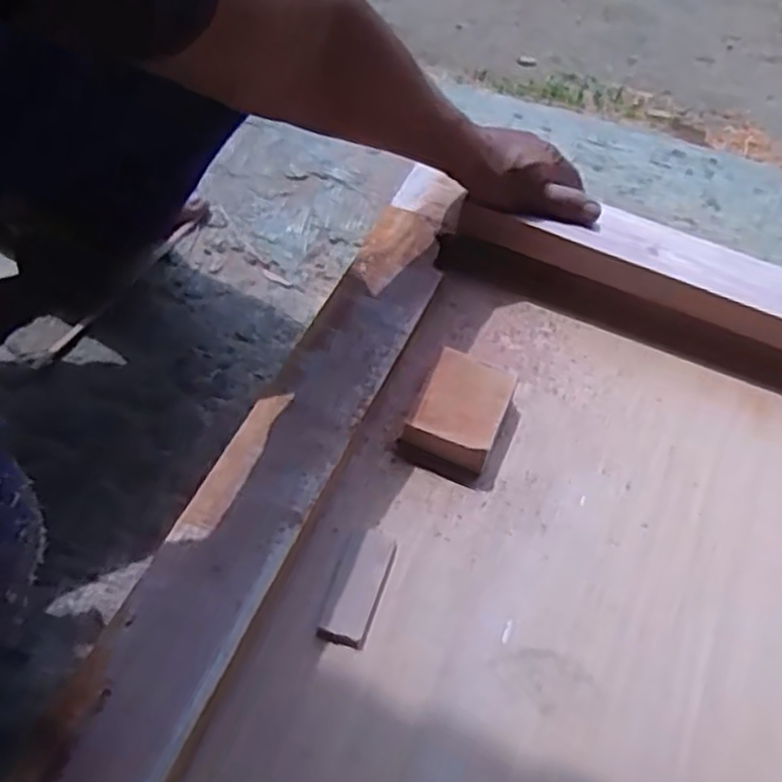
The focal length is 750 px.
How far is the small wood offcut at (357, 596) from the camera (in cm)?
50.2
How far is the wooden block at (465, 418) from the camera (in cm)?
57.7
